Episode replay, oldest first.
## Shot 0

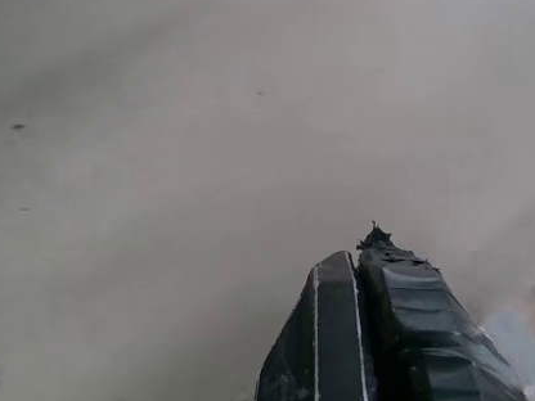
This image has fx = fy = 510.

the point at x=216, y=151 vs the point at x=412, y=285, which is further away The point at x=216, y=151
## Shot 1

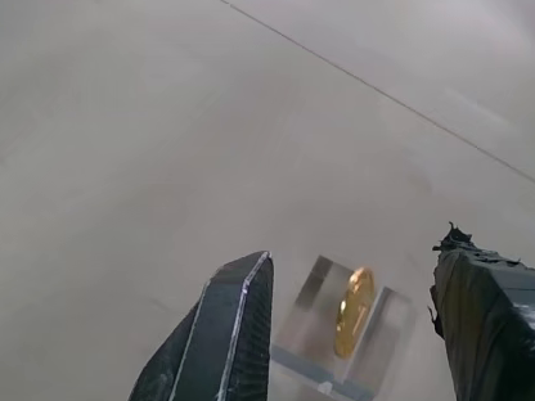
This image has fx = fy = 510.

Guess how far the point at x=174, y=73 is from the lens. 7.8 inches
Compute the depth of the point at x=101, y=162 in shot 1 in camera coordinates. 6.7 inches
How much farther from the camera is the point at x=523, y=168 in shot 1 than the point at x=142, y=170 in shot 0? 2.5 inches
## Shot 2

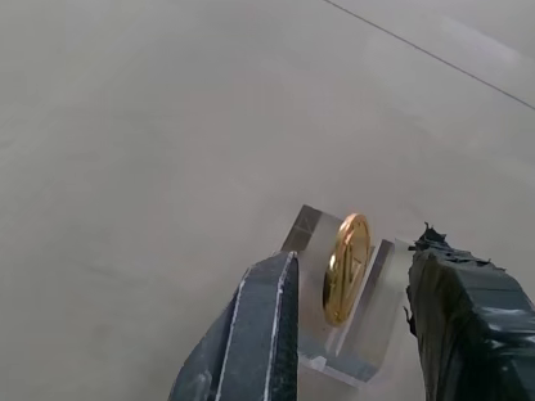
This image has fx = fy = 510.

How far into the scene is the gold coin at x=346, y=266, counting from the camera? 4.5 inches
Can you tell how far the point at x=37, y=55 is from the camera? 6.1 inches
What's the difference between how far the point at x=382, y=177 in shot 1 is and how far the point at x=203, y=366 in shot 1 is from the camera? 4.6 inches
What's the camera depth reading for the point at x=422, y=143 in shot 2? 6.1 inches
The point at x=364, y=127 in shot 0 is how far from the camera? 5.4 inches
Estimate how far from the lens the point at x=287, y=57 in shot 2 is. 6.6 inches
